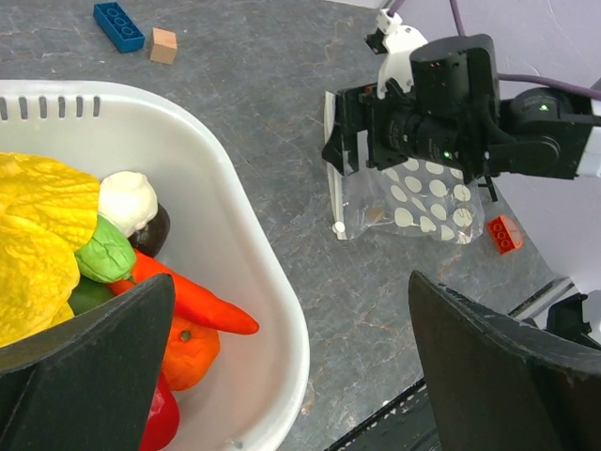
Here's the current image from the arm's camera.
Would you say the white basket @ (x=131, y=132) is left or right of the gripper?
left

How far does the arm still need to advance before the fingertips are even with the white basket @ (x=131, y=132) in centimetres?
approximately 18.9 centimetres

